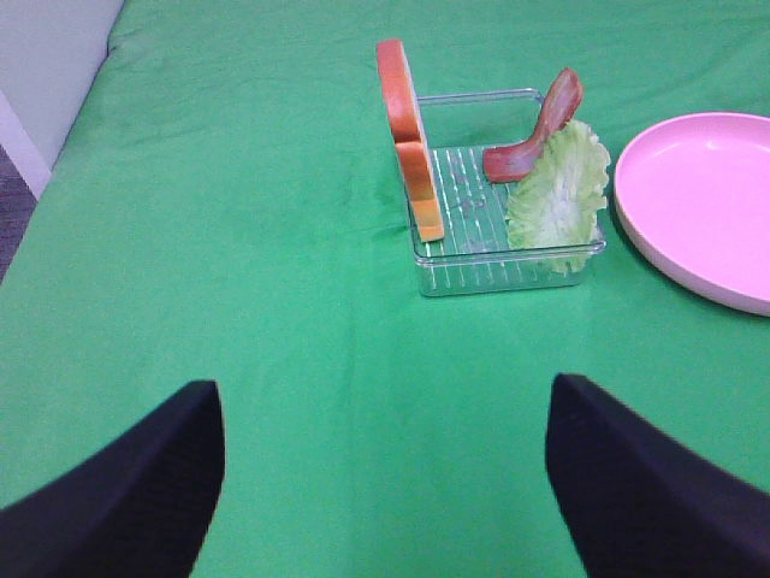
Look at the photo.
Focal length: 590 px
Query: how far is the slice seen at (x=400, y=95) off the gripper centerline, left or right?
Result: 1.4 centimeters right.
